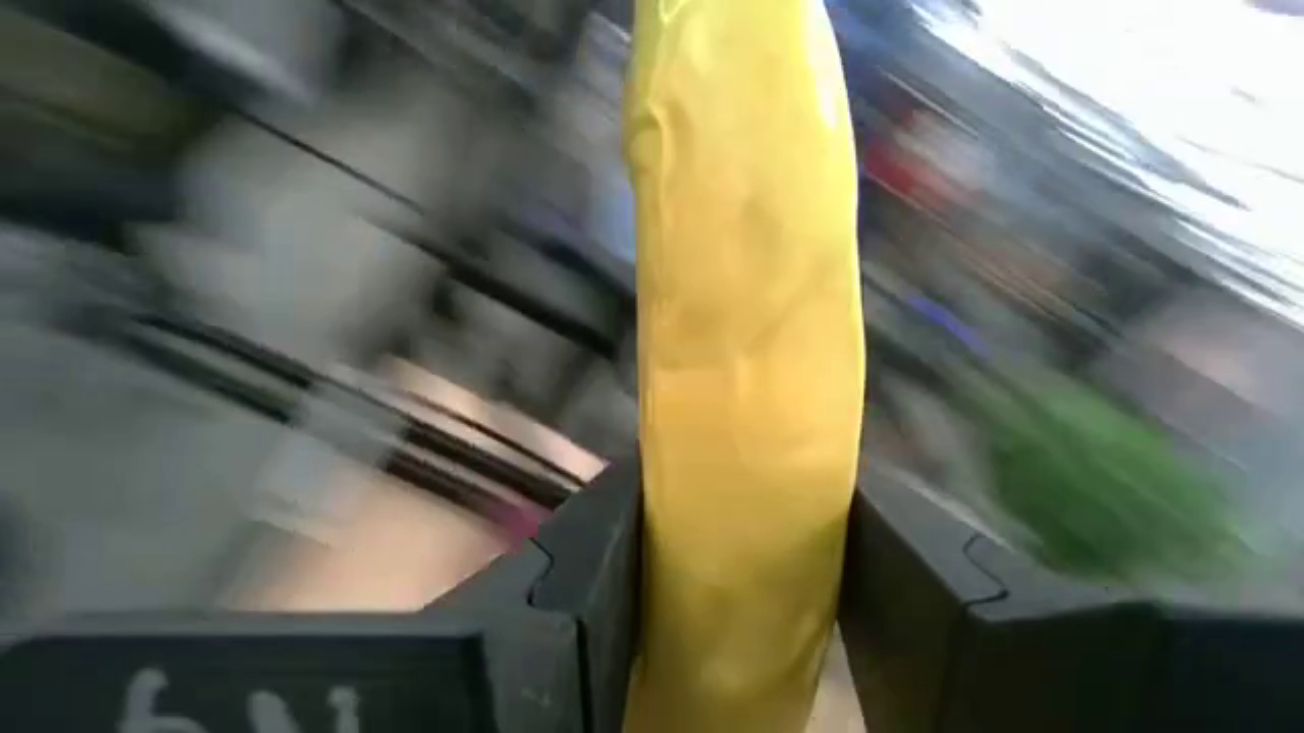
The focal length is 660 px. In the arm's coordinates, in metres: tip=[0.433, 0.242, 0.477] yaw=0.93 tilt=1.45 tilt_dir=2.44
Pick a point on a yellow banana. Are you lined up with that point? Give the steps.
Yellow banana: pixel (744, 349)
Where the gripper would land, going straight down: below the image
Gap right in the image ≈ -0.014 m
Gap up in the image ≈ -0.014 m (measured in the arm's xy plane; from this camera angle, the point appears above the landing spot)
Image right, in the arm's axes = (cos(yaw), sin(yaw)) = (cos(0.93), sin(0.93)) = (0.598, 0.802)
Image up, in the arm's axes = (-sin(yaw), cos(yaw)) = (-0.802, 0.598)
Move = gap right × image right + gap up × image up = -0.014 × (0.598, 0.802) + (-0.014) × (-0.802, 0.598) = (0.003, -0.020) m
New position = tip + move = (0.433, 0.242) + (0.003, -0.020) = (0.436, 0.222) m
Distance to move = √(0.003² + (-0.020)²) = 0.02022 m
Lined up (within 0.02 m)? 0.02022 ≥ 0.02, so no
